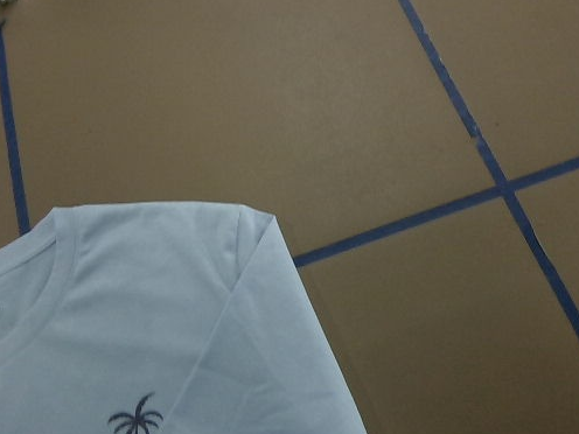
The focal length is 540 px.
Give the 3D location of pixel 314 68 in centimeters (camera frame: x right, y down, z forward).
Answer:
(2.4, -14.0, 50.7)

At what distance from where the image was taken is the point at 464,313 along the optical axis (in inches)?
16.02

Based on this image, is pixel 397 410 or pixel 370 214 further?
pixel 370 214

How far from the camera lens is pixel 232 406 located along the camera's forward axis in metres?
0.397

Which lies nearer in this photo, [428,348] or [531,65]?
[428,348]

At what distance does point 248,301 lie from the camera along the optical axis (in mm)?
427

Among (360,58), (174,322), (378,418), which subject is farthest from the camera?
(360,58)

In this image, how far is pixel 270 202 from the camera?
45.9 cm

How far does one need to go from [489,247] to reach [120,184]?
12.48 inches

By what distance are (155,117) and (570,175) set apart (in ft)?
1.200

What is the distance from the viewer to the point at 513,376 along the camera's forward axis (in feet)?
1.268

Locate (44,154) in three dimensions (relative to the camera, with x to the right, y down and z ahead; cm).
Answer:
(-22.6, -5.8, 50.1)

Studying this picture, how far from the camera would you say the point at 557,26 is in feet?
1.634

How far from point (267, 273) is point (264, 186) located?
7.9 cm

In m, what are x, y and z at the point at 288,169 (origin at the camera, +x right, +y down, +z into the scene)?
(-0.001, -0.041, 0.469)

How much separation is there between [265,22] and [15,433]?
0.418 m

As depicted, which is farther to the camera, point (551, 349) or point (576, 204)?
point (576, 204)

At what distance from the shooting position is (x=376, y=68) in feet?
1.642

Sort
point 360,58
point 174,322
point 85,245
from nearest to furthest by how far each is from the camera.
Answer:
point 174,322 → point 85,245 → point 360,58

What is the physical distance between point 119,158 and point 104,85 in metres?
0.085

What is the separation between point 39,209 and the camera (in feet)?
1.574

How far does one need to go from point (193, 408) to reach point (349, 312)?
0.137 m

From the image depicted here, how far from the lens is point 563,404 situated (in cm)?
37.6
